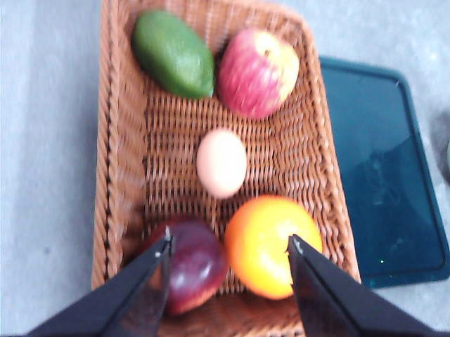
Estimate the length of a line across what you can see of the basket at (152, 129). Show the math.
Actual span ~ 19.9 cm
Edges: (98, 143), (332, 137)
Span in the image = sqrt((332 - 98)**2 + (143 - 137)**2) = 234 px
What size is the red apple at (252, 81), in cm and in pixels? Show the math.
Actual span ~ 7.6 cm
Edges: (238, 111), (275, 37)
Span in the image = sqrt((275 - 238)**2 + (111 - 37)**2) = 83 px
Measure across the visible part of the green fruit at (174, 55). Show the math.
Actual span ~ 5.3 cm
Edges: (153, 77), (196, 34)
Span in the image = sqrt((196 - 153)**2 + (77 - 34)**2) = 61 px
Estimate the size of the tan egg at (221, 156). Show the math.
Actual span ~ 6.0 cm
Edges: (221, 128), (221, 198)
Span in the image = 198 - 128 = 70 px
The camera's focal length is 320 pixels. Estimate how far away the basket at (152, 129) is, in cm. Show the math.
Distance from the camera = focal length * actual span / span in the image = 320 * 19.9 / 234 = 27.2 cm
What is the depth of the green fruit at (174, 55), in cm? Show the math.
Distance from the camera = focal length * actual span / span in the image = 320 * 5.3 / 61 = 27.8 cm
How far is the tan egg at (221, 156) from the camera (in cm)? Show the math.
Distance from the camera = focal length * actual span / span in the image = 320 * 6.0 / 70 = 27.4 cm
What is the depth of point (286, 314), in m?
0.24
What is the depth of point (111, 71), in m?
0.24
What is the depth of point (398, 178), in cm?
39.3
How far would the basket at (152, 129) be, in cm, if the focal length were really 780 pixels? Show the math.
Distance from the camera = focal length * actual span / span in the image = 780 * 19.9 / 234 = 66.3 cm
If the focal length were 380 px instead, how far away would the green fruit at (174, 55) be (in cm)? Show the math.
Distance from the camera = focal length * actual span / span in the image = 380 * 5.3 / 61 = 33.0 cm
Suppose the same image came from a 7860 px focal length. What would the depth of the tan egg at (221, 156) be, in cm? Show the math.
Distance from the camera = focal length * actual span / span in the image = 7860 * 6.0 / 70 = 673.7 cm
